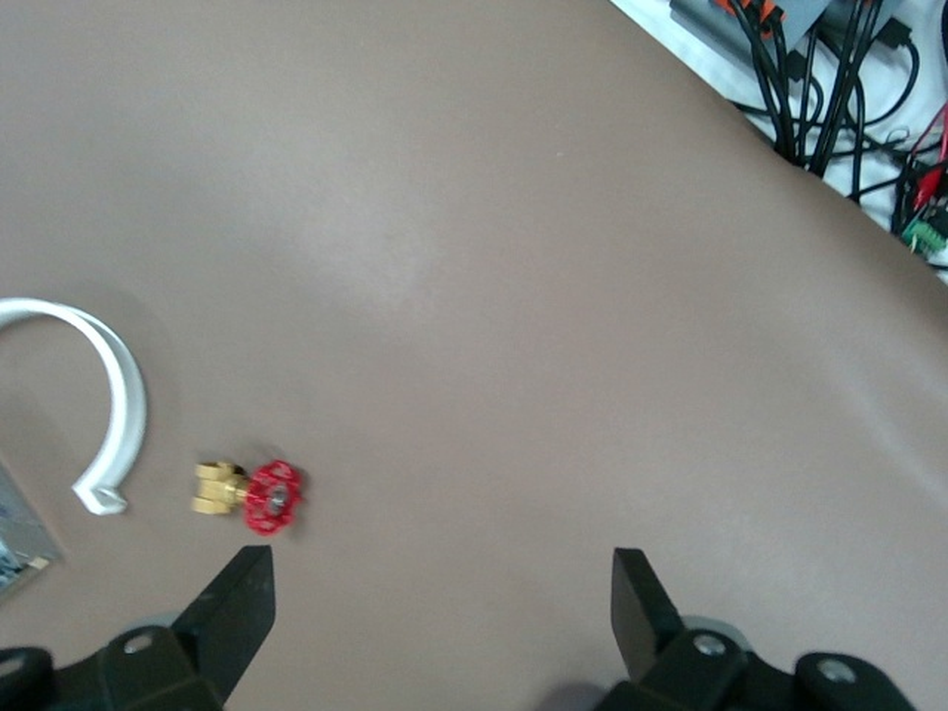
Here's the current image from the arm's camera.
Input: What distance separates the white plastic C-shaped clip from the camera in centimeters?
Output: 41.6
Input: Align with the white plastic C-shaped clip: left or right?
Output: left
